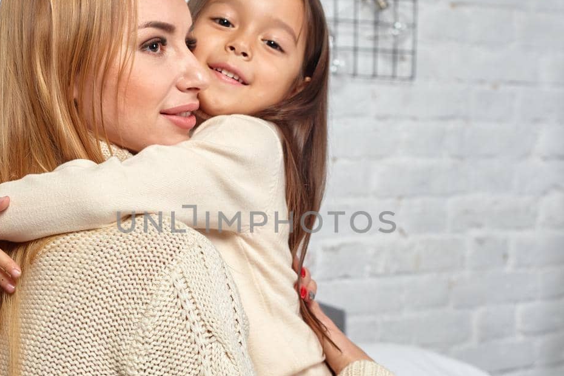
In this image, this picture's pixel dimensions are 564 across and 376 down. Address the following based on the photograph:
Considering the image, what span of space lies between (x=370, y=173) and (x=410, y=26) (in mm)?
353

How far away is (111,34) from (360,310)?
1.28 meters

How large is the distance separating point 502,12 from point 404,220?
22.6 inches

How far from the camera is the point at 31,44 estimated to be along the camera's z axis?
929 mm

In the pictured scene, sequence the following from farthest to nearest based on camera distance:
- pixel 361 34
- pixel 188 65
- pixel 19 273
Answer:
pixel 361 34 → pixel 188 65 → pixel 19 273

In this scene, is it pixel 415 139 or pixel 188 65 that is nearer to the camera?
pixel 188 65

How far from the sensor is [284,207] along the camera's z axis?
3.79 feet

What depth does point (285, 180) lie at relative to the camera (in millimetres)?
1241

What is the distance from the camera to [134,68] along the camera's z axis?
96 cm

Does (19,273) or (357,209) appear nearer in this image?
(19,273)

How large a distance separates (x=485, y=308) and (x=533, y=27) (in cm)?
72

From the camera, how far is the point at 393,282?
2.12 meters

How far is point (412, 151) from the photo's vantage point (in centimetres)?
211

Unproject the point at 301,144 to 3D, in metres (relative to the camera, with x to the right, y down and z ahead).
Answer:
(0.03, -0.06, 1.28)

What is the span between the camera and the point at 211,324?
80 cm

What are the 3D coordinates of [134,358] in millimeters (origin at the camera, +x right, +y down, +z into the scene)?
(-131, 152, 781)

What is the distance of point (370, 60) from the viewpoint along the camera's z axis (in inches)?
79.9

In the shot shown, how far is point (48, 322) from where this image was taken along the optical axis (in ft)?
2.67

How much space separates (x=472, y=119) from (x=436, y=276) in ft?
1.30

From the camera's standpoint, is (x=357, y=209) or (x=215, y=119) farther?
(x=357, y=209)

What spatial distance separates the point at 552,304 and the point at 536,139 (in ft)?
1.47

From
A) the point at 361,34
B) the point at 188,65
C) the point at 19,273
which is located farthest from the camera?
the point at 361,34

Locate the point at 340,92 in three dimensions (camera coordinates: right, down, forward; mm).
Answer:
(130, -213, 1990)
